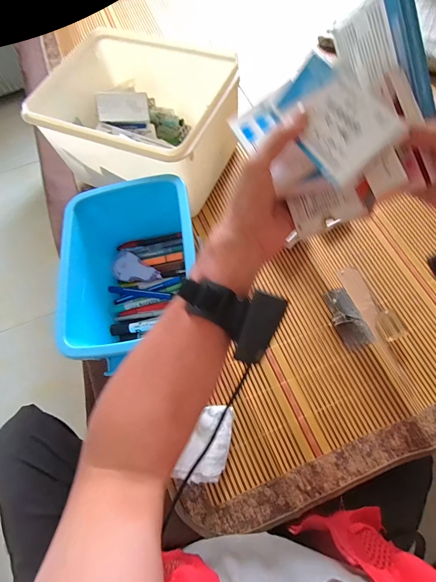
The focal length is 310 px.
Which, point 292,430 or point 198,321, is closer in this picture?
point 198,321

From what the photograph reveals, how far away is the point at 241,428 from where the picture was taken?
1.559 feet

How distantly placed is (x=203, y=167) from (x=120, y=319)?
13.41 inches

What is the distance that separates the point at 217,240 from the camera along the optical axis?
304 millimetres

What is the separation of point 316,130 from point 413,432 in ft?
1.451

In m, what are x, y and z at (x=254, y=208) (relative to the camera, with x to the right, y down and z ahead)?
(0.036, -0.082, 0.309)

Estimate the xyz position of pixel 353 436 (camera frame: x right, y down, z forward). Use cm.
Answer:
(20.8, 22.4, 47.4)

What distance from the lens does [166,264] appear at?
0.567 metres

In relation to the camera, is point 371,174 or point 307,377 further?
point 307,377

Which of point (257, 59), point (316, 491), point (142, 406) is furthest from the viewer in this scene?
point (257, 59)

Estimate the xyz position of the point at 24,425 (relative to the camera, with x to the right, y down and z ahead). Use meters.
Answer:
(-0.333, 0.232, 0.532)

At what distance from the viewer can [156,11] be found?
99.6 centimetres

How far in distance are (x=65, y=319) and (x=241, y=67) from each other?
0.852 m

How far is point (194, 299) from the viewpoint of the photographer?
0.291m

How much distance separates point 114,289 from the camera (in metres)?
0.566

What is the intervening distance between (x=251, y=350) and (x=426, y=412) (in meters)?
0.365

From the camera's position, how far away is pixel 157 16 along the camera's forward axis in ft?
3.247

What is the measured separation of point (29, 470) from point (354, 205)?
0.621 m

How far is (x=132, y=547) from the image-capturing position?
19.0 cm

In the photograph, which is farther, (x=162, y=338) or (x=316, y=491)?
(x=316, y=491)

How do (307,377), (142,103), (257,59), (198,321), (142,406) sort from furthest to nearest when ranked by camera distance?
(257,59), (142,103), (307,377), (198,321), (142,406)

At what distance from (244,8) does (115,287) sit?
1.035 m

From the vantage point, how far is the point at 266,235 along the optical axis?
0.324m
